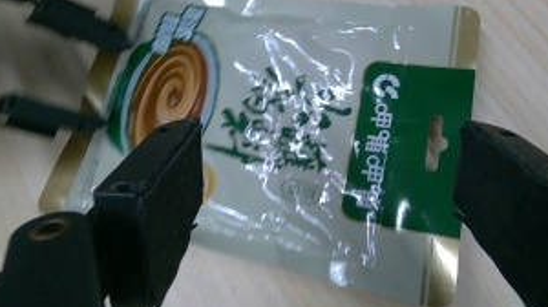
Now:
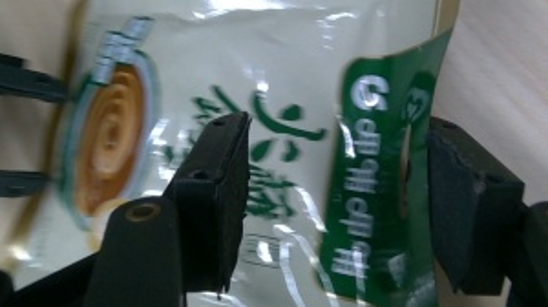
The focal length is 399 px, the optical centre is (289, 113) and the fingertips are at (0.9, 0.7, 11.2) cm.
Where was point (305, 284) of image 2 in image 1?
[333, 213]
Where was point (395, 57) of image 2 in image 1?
[409, 66]
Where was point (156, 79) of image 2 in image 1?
[217, 57]
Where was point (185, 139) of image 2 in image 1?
[243, 106]
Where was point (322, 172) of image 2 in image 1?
[347, 137]
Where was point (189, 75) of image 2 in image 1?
[245, 57]
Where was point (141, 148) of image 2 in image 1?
[203, 108]
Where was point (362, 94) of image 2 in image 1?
[380, 86]
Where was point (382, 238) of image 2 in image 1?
[391, 183]
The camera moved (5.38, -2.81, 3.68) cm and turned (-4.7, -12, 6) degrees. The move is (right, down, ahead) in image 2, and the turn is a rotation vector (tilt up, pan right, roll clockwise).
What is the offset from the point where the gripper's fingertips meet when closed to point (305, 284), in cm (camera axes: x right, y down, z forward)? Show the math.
In image 1: (333, 213)
Lens distortion: small
With the camera's turn undone = (333, 213) rotated by (4.7, 12, -6) degrees = (428, 173)
Disparity in x = 428 - 305 = 123 px
Pixels from centre = 428 - 289 = 139 px
Depth = (focal length × move right - pixels from centre × move ahead) / disparity = (399 × 5.38 - 139 × 3.68) / 123 = (2146.62 - 511.52) / 123 = 1635.1 / 123 = 13.3 cm
Right of the camera = (x - centre x) × depth / focal length = (305 - 289) × 13.3 / 399 = 0.5 cm
Down from the camera = (y - centre y) × depth / focal length = (284 - 113) × 13.3 / 399 = 5.7 cm
From the fingertips = (right, down, depth) - fingertips = (0.5, 5.7, 13.3) - (0.9, 0.7, 11.2) = (-0.4, 5.0, 2.1) cm
Between the fingers? no
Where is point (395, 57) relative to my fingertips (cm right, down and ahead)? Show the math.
In image 1: (409, 66)
Lens distortion: small
With the camera's turn undone = (409, 66) rotated by (4.7, 12, -6) degrees = (502, 8)
Disparity in x = 502 - 395 = 107 px
Pixels from centre = 502 - 289 = 213 px
Depth = (focal length × move right - pixels from centre × move ahead) / disparity = (399 × 5.38 - 213 × 3.68) / 107 = (2146.62 - 783.84) / 107 = 1362.78 / 107 = 12.7 cm
Right of the camera = (x - centre x) × depth / focal length = (395 - 289) × 12.7 / 399 = 3.4 cm
Down from the camera = (y - centre y) × depth / focal length = (57 - 113) × 12.7 / 399 = -1.8 cm
From the fingertips = (right, down, depth) - fingertips = (3.4, -1.8, 12.7) - (0.9, 0.7, 11.2) = (2.5, -2.5, 1.5) cm
Between the fingers? no
